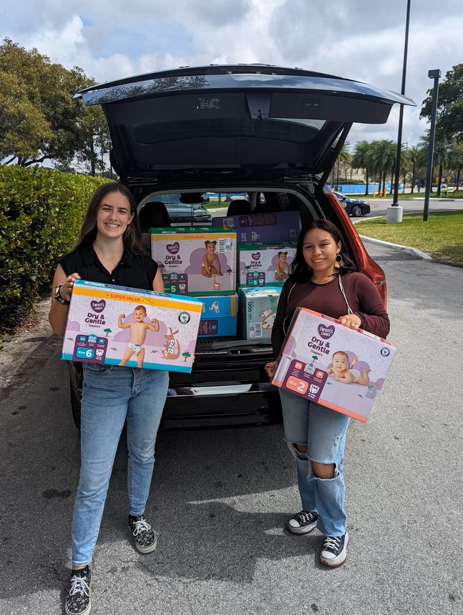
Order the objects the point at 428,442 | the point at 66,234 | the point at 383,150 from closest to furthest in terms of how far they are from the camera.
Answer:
the point at 428,442
the point at 66,234
the point at 383,150

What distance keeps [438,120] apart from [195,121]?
86.7 ft

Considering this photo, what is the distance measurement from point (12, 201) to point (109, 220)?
328 centimetres

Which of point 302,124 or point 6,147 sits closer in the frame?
point 302,124

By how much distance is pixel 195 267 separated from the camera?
9.81 ft

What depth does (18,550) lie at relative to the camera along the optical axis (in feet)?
7.27

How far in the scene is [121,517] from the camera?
2470 millimetres

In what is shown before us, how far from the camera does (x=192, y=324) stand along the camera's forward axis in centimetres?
198

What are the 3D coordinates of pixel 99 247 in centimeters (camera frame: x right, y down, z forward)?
(-59, -27, 205)

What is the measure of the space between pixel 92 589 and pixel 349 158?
70521mm

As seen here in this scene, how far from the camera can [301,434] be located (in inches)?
87.3

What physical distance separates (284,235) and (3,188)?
279cm

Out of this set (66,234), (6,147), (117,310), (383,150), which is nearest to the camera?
(117,310)

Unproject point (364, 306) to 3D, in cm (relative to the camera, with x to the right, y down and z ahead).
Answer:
(60, -1, 210)

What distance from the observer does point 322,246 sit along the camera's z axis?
2.04 meters

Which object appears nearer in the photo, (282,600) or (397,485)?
(282,600)

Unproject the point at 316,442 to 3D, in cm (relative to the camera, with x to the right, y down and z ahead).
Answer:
(38, 60, 211)

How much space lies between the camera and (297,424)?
2208mm

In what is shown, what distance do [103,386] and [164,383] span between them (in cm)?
29

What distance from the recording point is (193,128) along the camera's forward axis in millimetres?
2770

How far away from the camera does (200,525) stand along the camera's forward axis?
7.93ft

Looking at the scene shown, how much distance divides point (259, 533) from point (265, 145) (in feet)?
7.66

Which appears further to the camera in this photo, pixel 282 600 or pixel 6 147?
pixel 6 147
